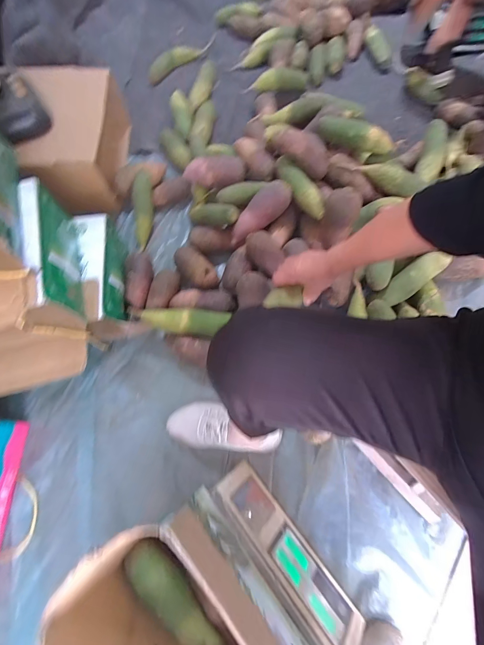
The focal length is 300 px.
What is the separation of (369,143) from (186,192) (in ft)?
1.668

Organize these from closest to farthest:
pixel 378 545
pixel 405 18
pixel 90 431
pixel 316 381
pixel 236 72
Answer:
pixel 316 381 < pixel 378 545 < pixel 90 431 < pixel 236 72 < pixel 405 18

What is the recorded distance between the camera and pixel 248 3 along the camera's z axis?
3.963 ft

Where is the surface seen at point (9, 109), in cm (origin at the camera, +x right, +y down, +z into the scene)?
(-57.7, -53.0, 75.1)

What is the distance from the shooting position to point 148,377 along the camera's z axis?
73.0 cm

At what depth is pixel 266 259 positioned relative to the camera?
74.0cm

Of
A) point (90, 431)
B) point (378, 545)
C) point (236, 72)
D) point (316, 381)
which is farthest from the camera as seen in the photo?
point (236, 72)

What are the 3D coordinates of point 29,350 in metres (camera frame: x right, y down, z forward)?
(-0.437, 0.057, 0.621)

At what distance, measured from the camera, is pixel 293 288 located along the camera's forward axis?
0.603 meters

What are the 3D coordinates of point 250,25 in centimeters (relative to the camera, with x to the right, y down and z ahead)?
(3.3, -117.2, 119.2)

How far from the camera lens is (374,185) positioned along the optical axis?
74.5 cm

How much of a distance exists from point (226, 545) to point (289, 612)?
0.642 feet

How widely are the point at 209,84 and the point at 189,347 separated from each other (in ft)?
3.054

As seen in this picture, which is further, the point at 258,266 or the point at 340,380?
the point at 258,266

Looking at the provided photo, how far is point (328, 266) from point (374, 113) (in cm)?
84.3

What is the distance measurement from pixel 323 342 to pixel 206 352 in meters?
0.420

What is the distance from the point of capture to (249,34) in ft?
3.934

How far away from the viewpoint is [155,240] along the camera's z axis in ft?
2.762

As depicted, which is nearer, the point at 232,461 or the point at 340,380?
the point at 340,380

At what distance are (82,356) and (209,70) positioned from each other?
105.7 centimetres

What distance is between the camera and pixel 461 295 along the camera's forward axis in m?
0.779

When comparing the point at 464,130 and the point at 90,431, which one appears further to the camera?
the point at 464,130

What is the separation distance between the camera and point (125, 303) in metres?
0.718
